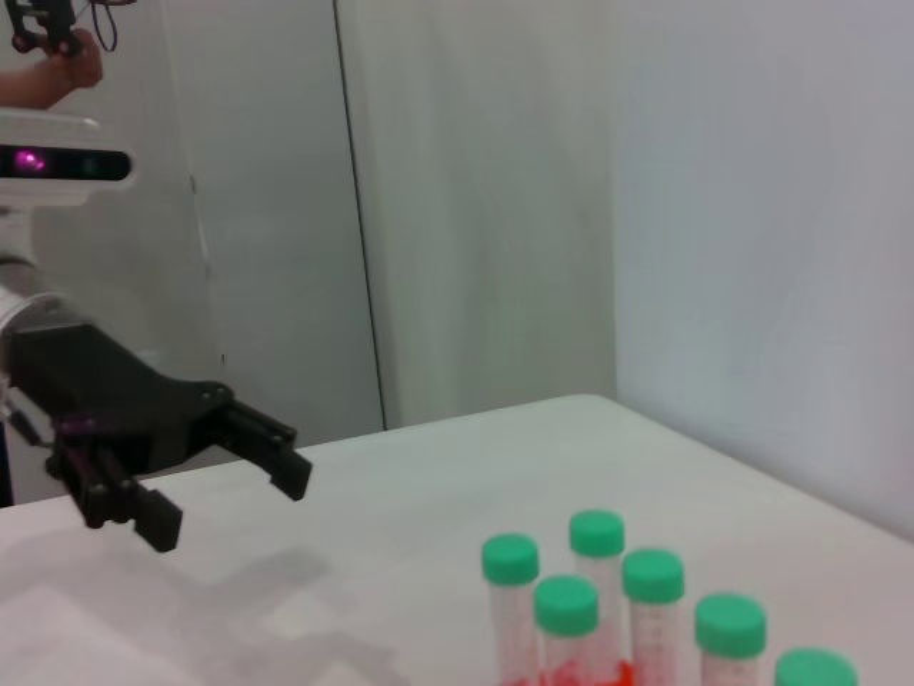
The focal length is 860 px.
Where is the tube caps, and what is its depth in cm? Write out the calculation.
Location: (599, 536)
Edge pixels: (570, 533), (623, 533)
Size in the image = 623 - 570 = 53 px
Physical size ≈ 1.9 cm
Depth = focal length × physical size / size in the image = 860 × 1.9 / 53 = 30.8 cm
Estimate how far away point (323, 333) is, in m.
1.793
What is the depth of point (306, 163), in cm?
172.7
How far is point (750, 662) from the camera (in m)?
0.262
